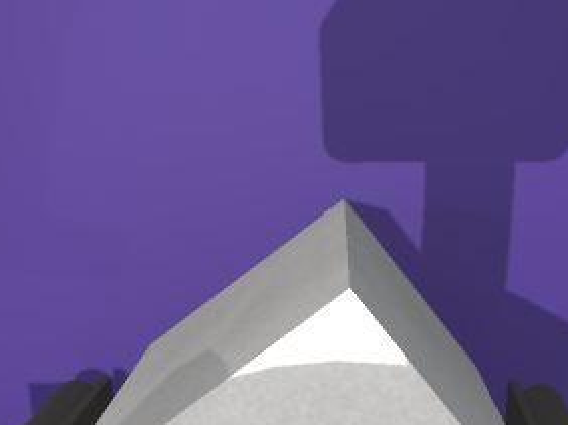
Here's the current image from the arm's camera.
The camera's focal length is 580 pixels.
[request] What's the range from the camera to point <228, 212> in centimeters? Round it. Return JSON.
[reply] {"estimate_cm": 11}
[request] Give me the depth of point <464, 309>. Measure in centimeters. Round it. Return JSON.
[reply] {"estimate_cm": 11}
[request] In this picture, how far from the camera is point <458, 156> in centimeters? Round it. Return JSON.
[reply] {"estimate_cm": 10}
